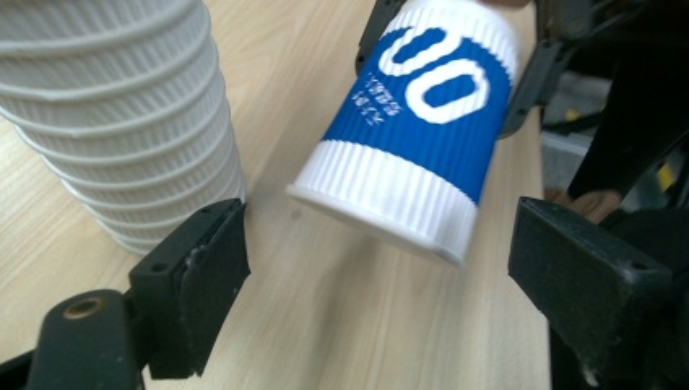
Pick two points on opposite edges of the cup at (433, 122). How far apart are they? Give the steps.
Physical span: about 5.6 cm
Opposite edges: (355, 86), (492, 149)
Span in pixels = sqrt((492 - 355)^2 + (149 - 86)^2) = 151 px
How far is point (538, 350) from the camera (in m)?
0.18
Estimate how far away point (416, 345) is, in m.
0.18
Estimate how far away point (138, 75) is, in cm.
10.8
